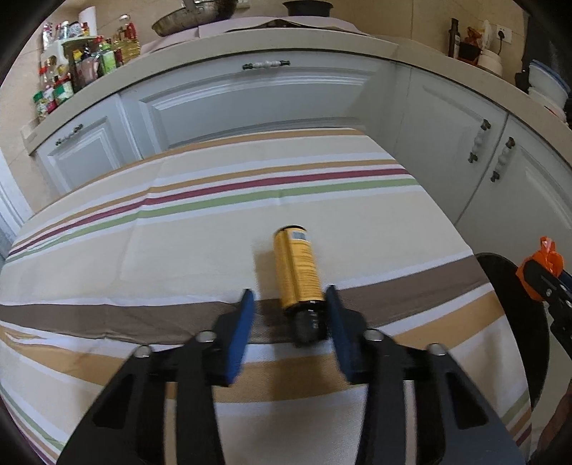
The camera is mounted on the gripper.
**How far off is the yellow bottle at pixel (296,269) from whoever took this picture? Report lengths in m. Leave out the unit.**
0.12

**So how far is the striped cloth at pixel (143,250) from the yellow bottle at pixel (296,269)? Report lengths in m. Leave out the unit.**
0.13

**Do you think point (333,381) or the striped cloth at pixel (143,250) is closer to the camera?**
point (333,381)

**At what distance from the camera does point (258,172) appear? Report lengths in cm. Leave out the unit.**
22

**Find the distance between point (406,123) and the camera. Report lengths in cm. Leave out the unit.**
55

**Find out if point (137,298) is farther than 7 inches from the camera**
No

